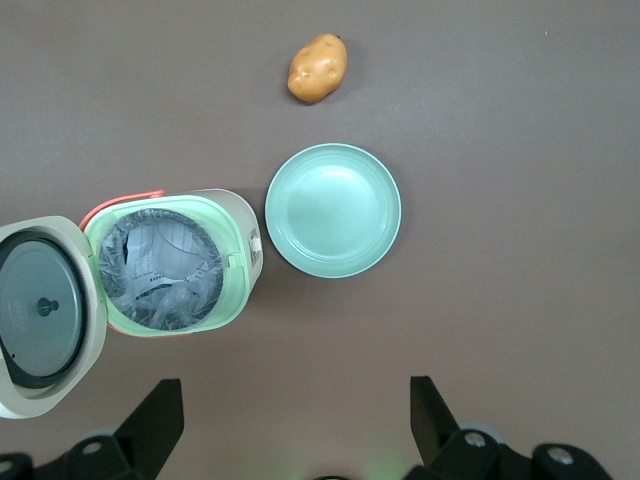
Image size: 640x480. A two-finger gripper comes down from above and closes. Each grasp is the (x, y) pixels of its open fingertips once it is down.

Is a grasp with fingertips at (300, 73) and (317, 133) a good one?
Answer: No

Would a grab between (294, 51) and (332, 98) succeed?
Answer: Yes

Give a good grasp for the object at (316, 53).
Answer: [[299, 43], [337, 98]]

